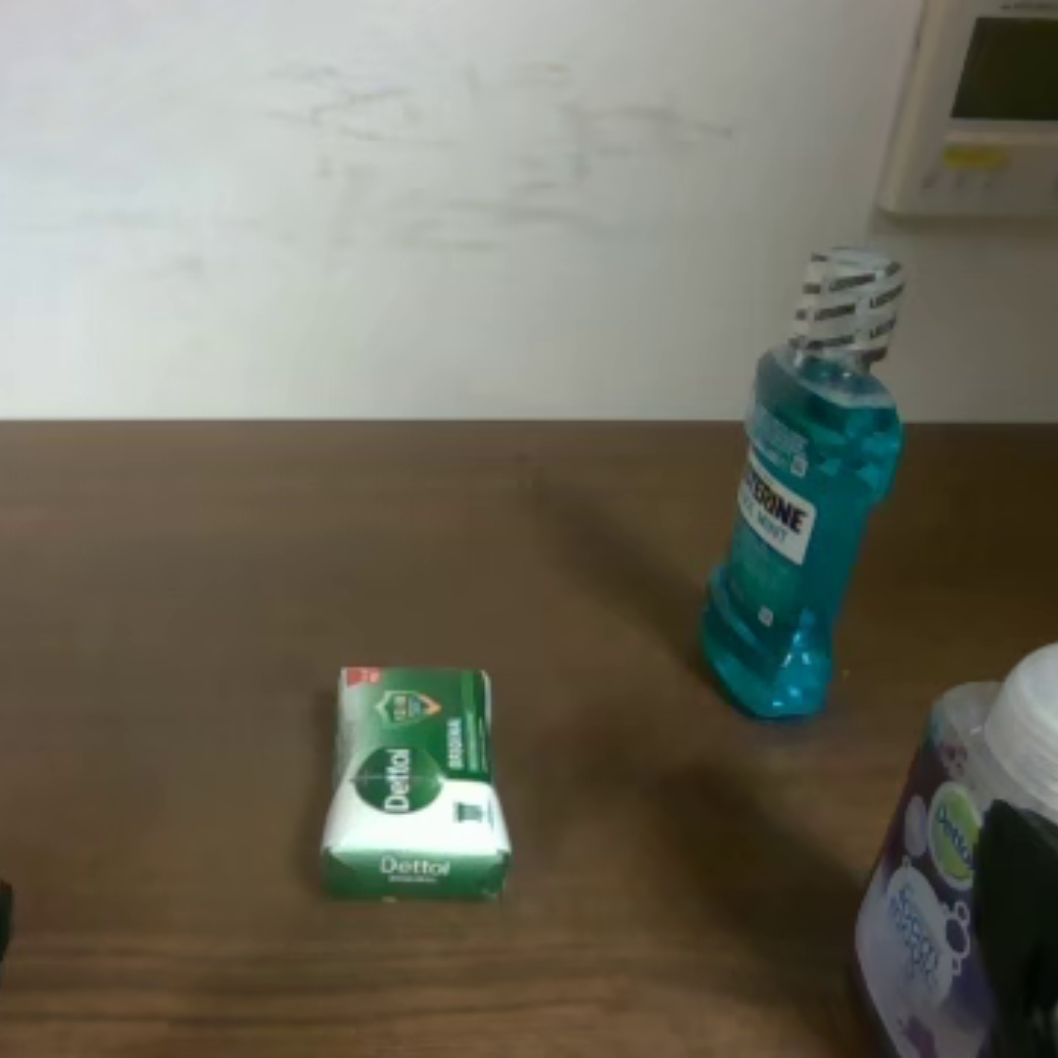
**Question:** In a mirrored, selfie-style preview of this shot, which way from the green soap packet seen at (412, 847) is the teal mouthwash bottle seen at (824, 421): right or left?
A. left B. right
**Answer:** A. left

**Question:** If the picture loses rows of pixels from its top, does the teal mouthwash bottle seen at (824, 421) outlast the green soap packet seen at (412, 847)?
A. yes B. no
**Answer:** B. no

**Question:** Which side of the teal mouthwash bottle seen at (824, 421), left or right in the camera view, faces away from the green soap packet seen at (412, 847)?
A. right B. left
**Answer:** A. right

